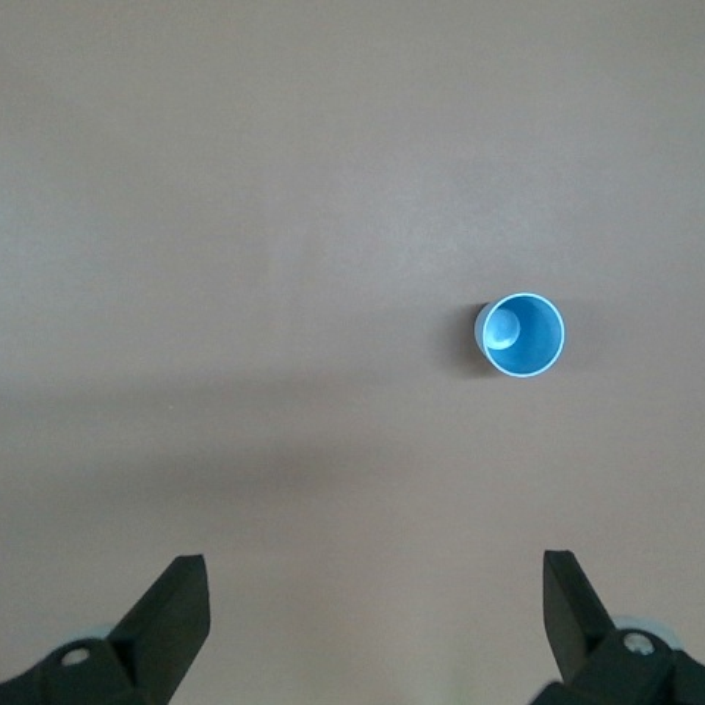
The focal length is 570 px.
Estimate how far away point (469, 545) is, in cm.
66.5
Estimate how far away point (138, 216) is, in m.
0.593
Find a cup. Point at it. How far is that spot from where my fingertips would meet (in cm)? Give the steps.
Where the fingertips would meet: at (376, 561), depth ≈ 16.4 cm
Cup: at (525, 335), depth ≈ 62.0 cm
Forward = object depth − fingertip depth = 62.0 − 16.4 = 45.6 cm
Right of the fingertips ≈ 13.2 cm
Down from the fingertips ≈ -8.1 cm
Straight-line distance = √(forward² + right² + down²) = √(45.6² + 13.2² + (-8.1)²) = 48.2 cm
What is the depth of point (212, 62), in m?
0.581
